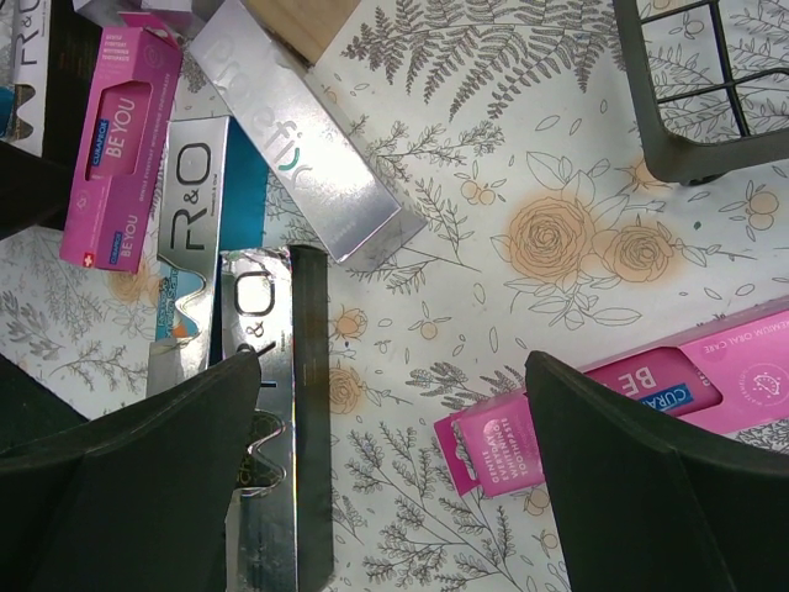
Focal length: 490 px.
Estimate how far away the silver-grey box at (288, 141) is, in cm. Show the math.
True size ≈ 4.2 cm
Edges: (265, 160), (326, 112)
Apparent size = √((326 − 265)² + (160 − 112)²) = 78 px
Distance = focal length × true size ÷ apparent size = 490 × 4.2 ÷ 78 = 26.4 cm
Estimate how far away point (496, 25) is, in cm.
25.1
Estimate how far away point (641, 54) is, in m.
0.161
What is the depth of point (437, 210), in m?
0.260
